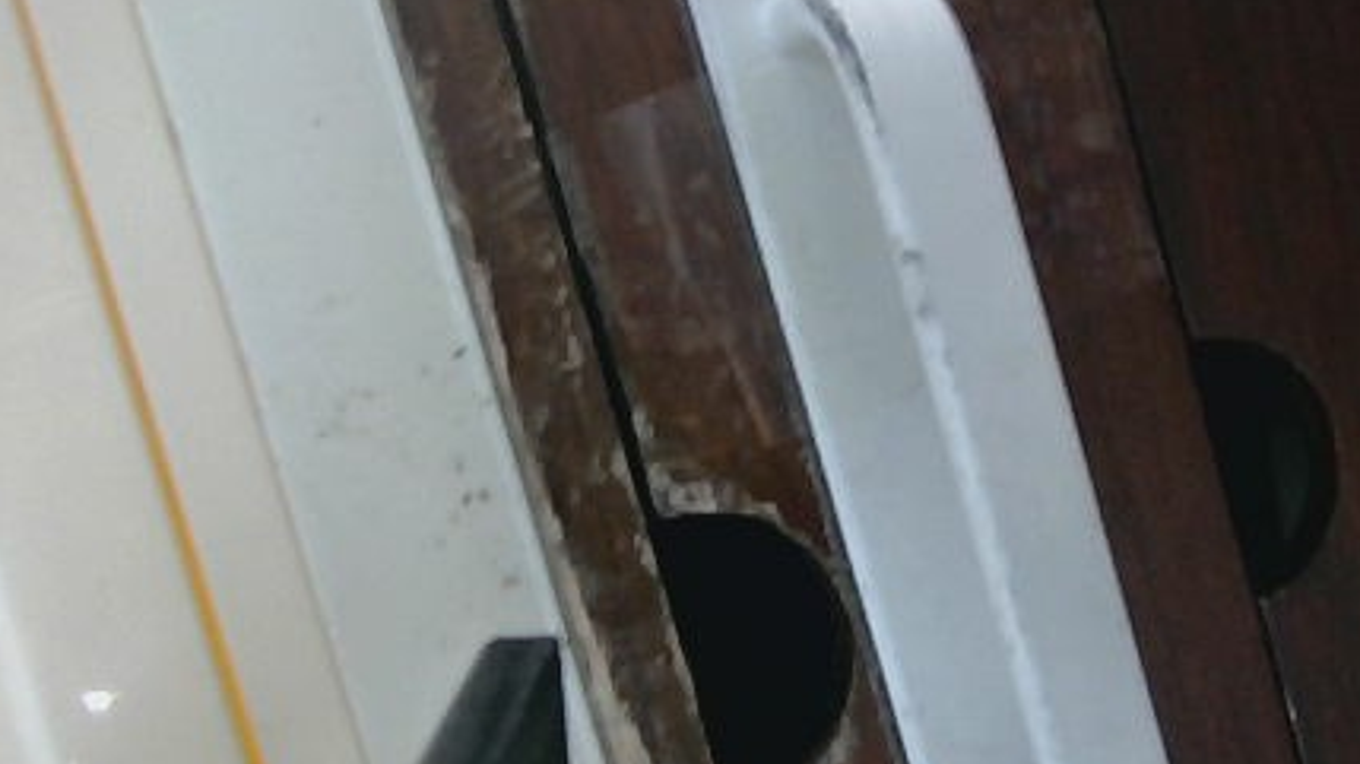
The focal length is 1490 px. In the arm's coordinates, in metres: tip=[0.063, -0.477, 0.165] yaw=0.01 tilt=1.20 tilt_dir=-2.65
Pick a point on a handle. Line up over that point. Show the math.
Handle: pixel (835, 45)
Where the gripper would land: (1054, 614)
Error right in the picture ~ -0.048 m
Error up in the picture ~ 0.047 m
Picture right, in the arm's axes = (cos(yaw), sin(yaw)) = (cos(0.01), sin(0.01)) = (1.000, 0.010)
Picture up, in the arm's axes = (-sin(yaw), cos(yaw)) = (-0.010, 1.000)
Move = error right * picture right + error up * picture up = -0.048 * (1.000, 0.010) + 0.047 * (-0.010, 1.000) = (-0.048, 0.047) m
New position = tip + move = (0.063, -0.477) + (-0.048, 0.047) = (0.015, -0.430) m
Length of the move = sqrt((-0.048)**2 + 0.047**2) = 0.067 m
Already lined up (within 0.02 m)? 0.067 >= 0.02, so no
